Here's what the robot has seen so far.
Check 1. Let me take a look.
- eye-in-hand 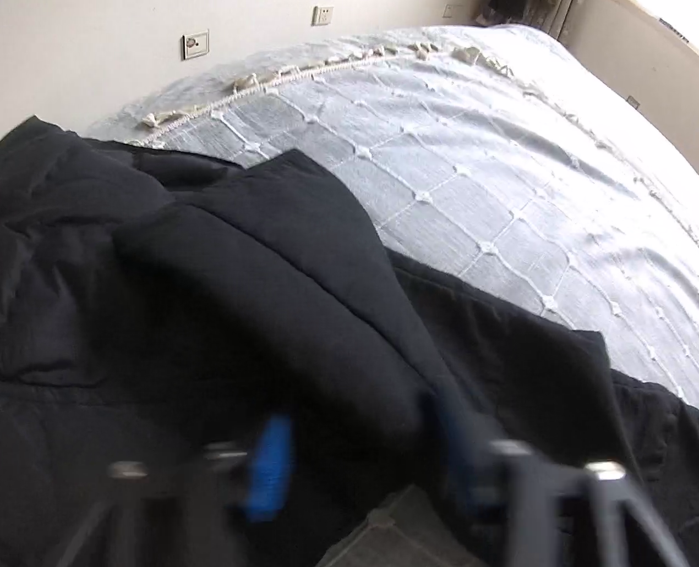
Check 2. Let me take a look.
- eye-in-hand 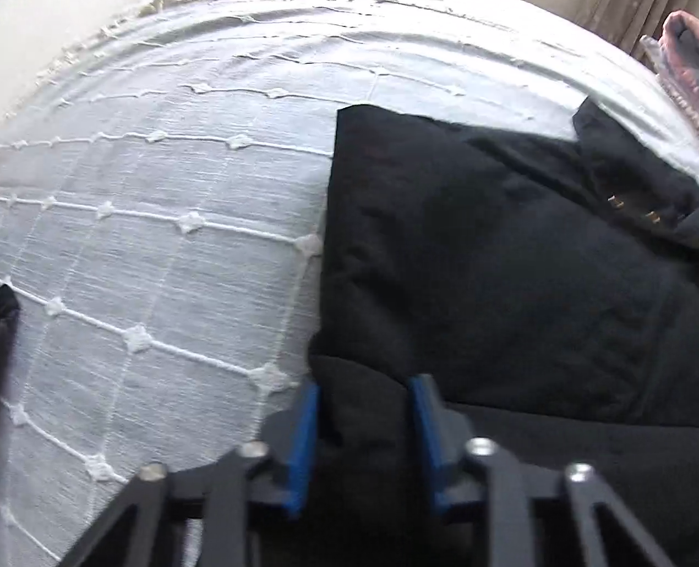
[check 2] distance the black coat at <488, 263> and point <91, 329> approximately 20.8 centimeters
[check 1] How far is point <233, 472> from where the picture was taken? approximately 7.0 centimeters
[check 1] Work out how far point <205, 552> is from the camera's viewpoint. approximately 4.4 centimeters
